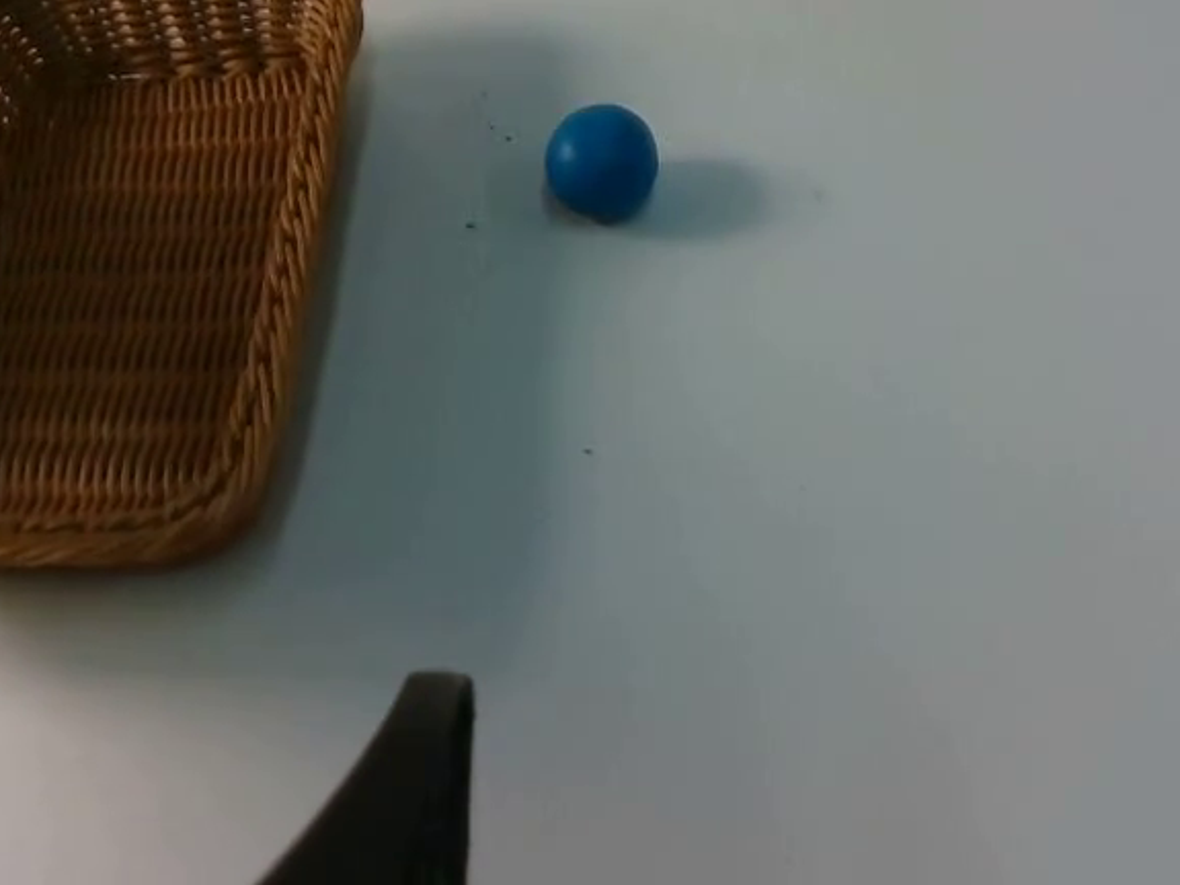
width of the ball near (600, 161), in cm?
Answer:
4.2 centimetres
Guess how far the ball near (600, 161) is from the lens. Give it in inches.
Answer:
18.4 inches
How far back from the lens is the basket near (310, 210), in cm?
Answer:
46.7 centimetres
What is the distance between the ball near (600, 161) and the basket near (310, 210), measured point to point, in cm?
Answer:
10.9 centimetres
